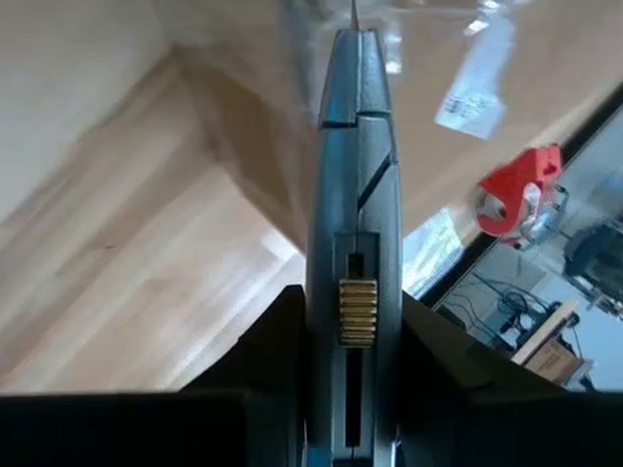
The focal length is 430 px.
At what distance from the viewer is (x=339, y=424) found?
0.260 ft

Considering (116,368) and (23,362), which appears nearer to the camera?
(23,362)

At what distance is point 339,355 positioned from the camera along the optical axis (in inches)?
3.11

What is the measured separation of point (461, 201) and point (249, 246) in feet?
0.840

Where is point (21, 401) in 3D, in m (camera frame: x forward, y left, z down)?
(0.035, 0.024, 0.014)

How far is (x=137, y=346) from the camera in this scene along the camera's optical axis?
25.4 cm

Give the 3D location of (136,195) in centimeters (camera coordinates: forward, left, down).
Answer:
(19.4, 8.0, -1.7)

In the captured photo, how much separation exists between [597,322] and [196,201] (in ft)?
12.613

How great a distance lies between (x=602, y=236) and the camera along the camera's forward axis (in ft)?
10.863

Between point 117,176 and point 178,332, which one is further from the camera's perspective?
point 178,332

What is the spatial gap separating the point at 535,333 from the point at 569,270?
1110mm

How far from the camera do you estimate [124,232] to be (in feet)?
0.661

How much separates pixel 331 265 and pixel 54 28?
0.128m

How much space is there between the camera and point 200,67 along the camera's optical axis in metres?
0.173

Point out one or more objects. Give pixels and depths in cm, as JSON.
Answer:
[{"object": "knife", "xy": [356, 169], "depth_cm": 7.8}]

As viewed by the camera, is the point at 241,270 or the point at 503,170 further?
the point at 503,170

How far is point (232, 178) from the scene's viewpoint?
0.725ft

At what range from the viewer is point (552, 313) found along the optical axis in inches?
104.28
